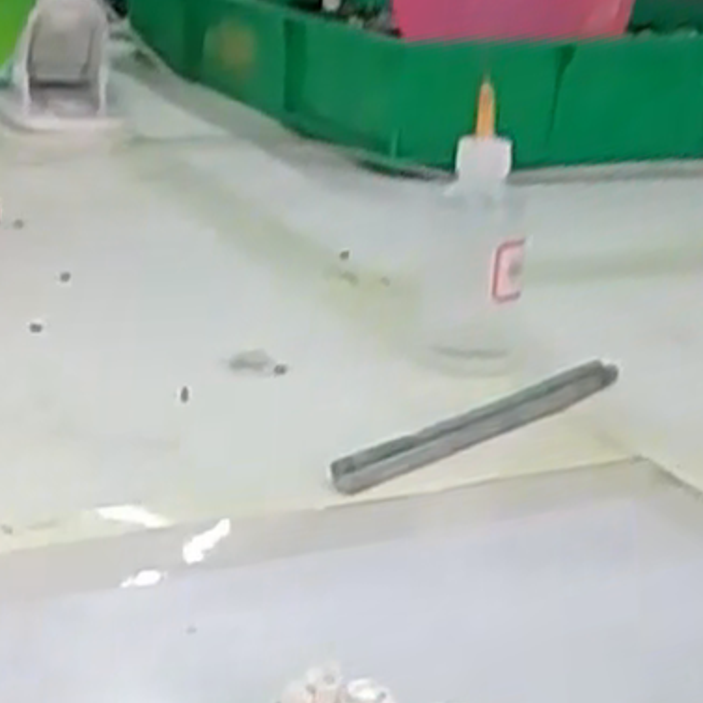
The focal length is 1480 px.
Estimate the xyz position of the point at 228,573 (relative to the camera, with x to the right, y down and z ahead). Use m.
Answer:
(-0.034, 0.061, 0.406)

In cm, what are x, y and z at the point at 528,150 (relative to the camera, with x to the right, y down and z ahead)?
(11.9, -13.5, 101.1)

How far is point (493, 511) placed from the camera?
0.464 metres

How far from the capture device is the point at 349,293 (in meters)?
0.673

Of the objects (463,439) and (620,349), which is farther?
(620,349)

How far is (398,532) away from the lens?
1.454 feet

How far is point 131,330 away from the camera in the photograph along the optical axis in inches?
23.46

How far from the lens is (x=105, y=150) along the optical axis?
0.943 meters

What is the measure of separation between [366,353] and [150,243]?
7.39 inches

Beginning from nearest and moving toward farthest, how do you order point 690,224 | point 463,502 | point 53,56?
point 463,502 < point 690,224 < point 53,56

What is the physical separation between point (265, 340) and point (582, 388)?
0.414 ft

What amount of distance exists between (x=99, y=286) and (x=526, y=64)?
0.381m

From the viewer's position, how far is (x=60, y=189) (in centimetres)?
82.9

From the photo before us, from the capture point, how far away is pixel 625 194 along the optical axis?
0.920 meters

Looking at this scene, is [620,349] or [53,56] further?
[53,56]

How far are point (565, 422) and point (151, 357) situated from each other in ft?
0.511

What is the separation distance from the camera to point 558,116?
98.9 centimetres

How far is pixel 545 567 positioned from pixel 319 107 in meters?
0.682

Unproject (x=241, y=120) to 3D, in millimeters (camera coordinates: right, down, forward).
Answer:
(-79, -165, 1065)

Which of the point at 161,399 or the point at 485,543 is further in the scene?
the point at 161,399

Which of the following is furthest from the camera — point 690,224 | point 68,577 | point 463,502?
point 690,224

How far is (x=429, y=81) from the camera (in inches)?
39.30

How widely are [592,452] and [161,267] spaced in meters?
0.256
